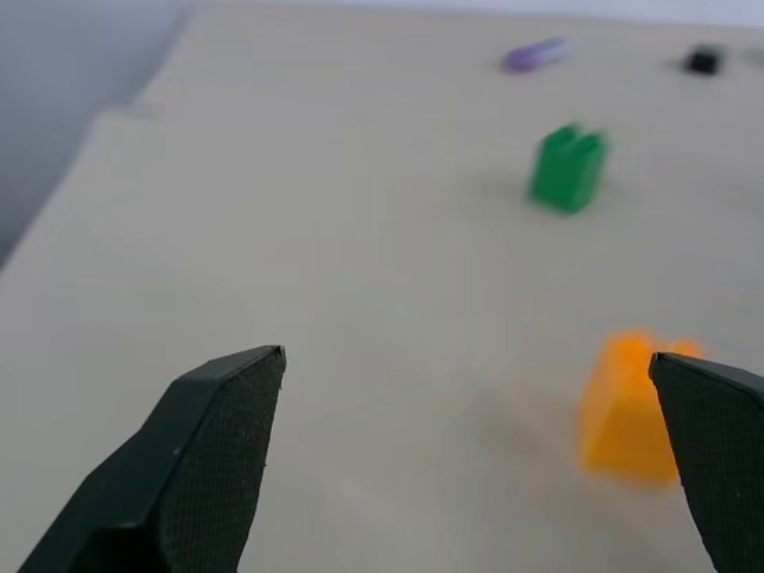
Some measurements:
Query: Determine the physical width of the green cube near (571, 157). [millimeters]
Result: 39
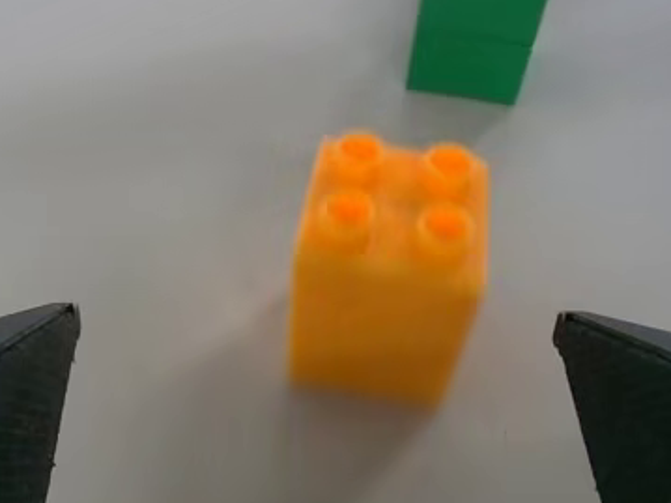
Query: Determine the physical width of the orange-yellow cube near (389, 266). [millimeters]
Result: 34
